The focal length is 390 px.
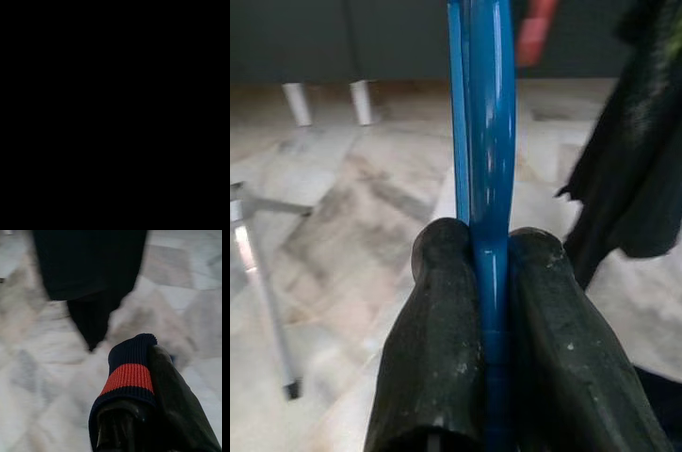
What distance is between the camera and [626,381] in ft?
0.19

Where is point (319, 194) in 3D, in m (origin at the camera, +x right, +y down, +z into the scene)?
(-0.378, -0.086, 1.047)

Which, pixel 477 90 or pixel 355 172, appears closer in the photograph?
pixel 477 90

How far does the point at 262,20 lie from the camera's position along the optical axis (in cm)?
85.7

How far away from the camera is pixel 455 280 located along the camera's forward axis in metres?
0.07

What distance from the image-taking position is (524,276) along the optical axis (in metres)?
0.07

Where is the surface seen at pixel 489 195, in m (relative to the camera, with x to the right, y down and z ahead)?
(0.007, -0.006, 0.077)

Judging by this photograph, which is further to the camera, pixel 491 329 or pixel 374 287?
pixel 374 287

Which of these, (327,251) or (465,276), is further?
(327,251)

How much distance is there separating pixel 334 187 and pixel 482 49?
1.05 meters

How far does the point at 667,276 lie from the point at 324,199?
0.91 m

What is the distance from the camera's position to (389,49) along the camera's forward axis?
0.93 metres

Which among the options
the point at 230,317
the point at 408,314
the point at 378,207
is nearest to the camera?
the point at 408,314

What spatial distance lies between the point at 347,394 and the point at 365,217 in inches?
17.31

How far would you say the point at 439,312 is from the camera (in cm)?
6.3

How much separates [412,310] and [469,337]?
12 millimetres

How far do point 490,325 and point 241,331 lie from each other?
89.9 cm

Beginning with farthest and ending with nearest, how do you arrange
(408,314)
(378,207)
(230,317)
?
1. (378,207)
2. (230,317)
3. (408,314)

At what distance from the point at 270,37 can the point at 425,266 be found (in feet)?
3.36

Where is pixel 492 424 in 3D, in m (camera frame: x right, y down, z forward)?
(0.007, 0.037, 0.069)

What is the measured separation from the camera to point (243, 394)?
2.438ft

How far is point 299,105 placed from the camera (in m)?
1.14

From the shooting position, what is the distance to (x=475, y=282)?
0.08 metres
